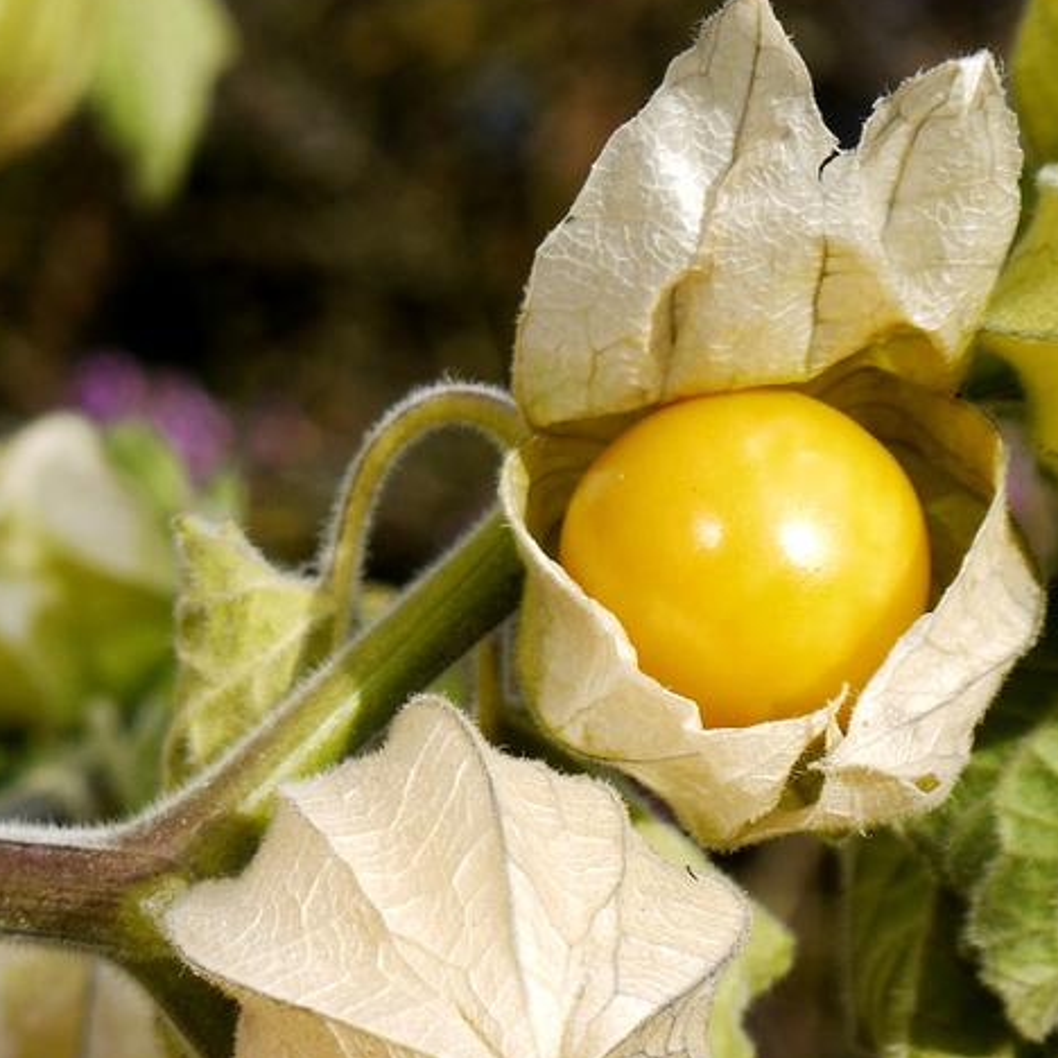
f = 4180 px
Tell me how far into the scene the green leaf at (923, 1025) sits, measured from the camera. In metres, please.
0.25 metres.
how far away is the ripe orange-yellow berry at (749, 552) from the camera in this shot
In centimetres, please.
Its depth is about 22 centimetres.
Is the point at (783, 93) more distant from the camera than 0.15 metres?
yes
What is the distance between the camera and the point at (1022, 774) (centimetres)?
Looks like 25 centimetres.
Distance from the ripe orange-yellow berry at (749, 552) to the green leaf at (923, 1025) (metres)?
They're about 0.04 metres apart.
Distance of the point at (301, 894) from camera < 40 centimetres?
yes
